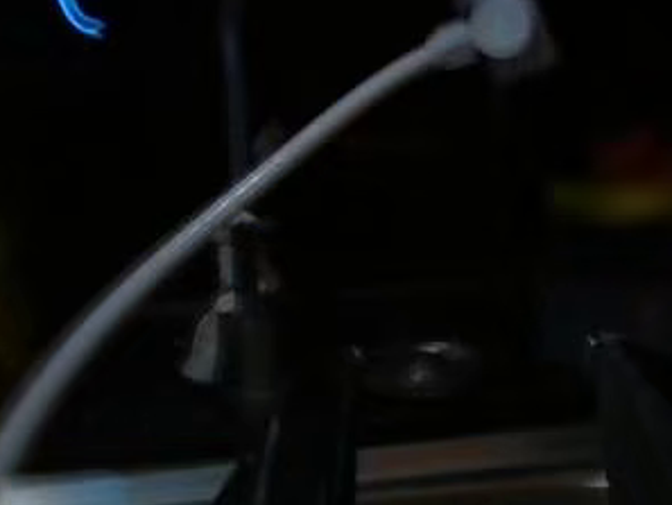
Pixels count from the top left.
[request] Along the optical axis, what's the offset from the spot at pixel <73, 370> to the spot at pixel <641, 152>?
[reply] 12.3 centimetres
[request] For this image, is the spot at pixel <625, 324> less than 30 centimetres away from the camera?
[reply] no
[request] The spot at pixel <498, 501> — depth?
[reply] 48.8 centimetres
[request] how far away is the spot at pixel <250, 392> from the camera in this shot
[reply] 53.1 centimetres
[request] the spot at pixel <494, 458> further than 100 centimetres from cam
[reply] no
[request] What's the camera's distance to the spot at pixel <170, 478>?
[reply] 49.9 centimetres
